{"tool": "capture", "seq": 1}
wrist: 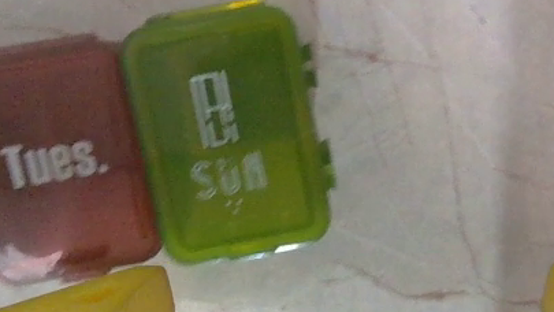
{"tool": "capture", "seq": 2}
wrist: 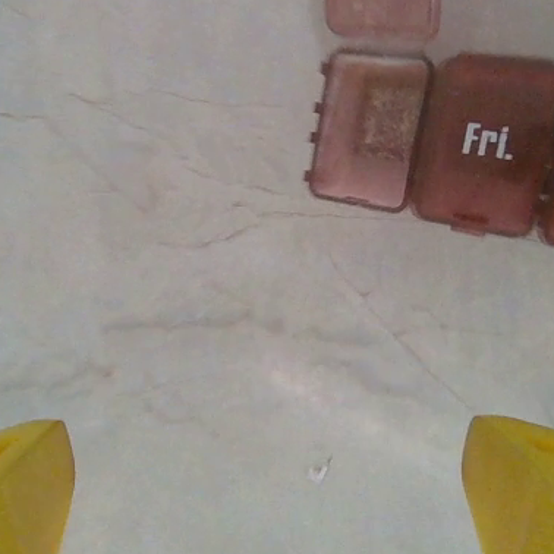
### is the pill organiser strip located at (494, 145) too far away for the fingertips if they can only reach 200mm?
No

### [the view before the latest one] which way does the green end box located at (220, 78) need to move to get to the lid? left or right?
left

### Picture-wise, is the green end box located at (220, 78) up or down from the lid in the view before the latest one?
up

